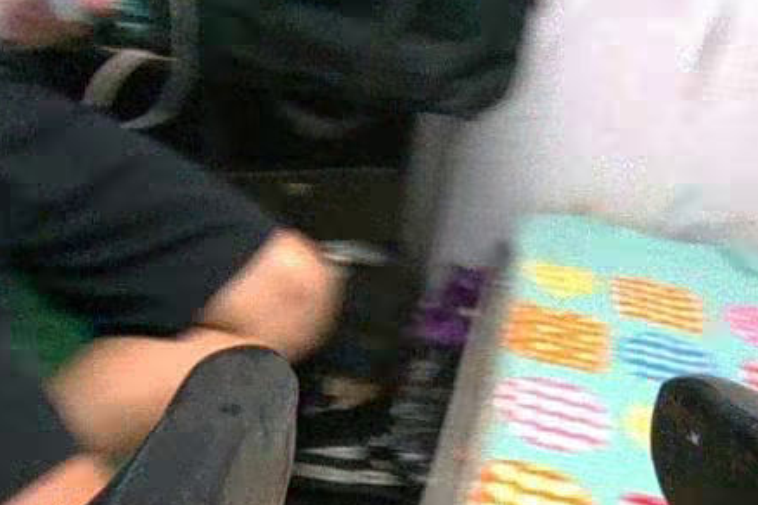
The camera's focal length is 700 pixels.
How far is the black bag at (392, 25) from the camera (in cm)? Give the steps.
Real size: about 40.7 cm
Endpoints: (201, 25), (523, 25)
Size in the image = 523 - 201 = 322 px
Distance from the camera = focal length * real size / size in the image = 700 * 40.7 / 322 = 88.5 cm
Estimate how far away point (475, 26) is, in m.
0.864
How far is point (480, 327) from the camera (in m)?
1.020
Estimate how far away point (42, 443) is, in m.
0.453
